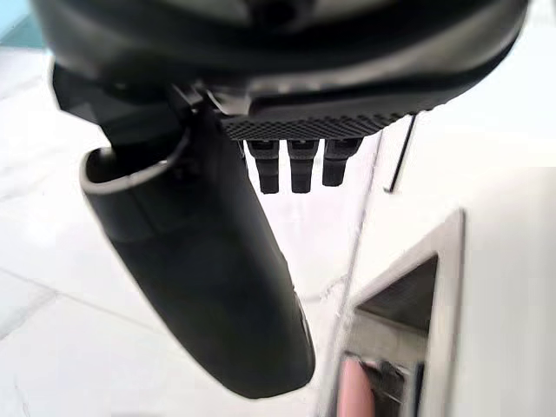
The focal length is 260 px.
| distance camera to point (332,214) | 671 mm |
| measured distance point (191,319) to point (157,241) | 22 mm |
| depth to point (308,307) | 583 mm |
